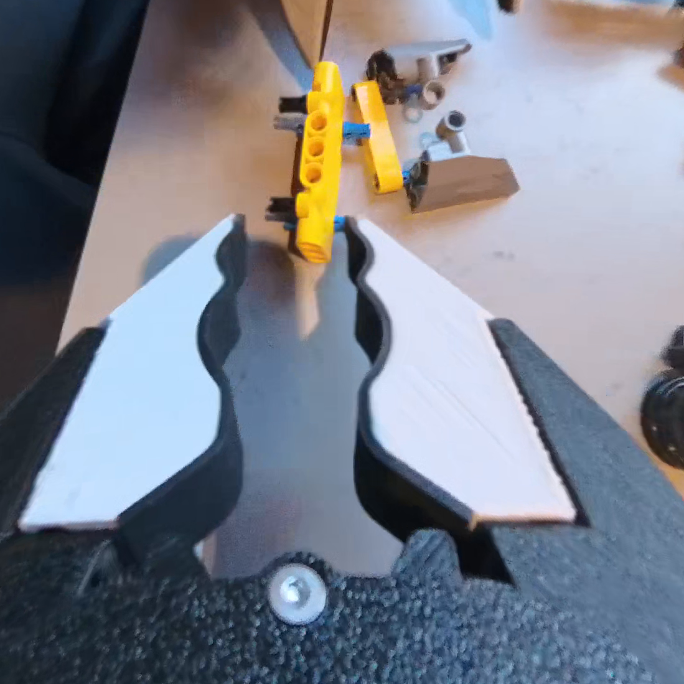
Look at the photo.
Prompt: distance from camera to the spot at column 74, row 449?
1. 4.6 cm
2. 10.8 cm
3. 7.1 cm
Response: 3. 7.1 cm

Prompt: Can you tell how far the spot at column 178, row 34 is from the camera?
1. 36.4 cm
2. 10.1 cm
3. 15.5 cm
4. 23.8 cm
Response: 3. 15.5 cm

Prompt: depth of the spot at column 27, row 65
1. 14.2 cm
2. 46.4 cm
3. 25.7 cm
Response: 3. 25.7 cm

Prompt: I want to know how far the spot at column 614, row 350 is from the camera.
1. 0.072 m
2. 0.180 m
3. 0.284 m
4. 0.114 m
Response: 2. 0.180 m

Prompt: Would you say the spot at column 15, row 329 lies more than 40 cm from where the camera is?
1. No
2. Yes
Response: 1. No

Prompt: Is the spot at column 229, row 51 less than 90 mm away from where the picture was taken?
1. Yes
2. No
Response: 2. No

